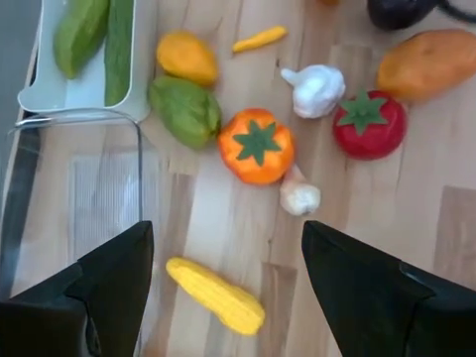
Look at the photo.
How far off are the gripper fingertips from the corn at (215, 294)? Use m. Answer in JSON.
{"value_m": 0.253}

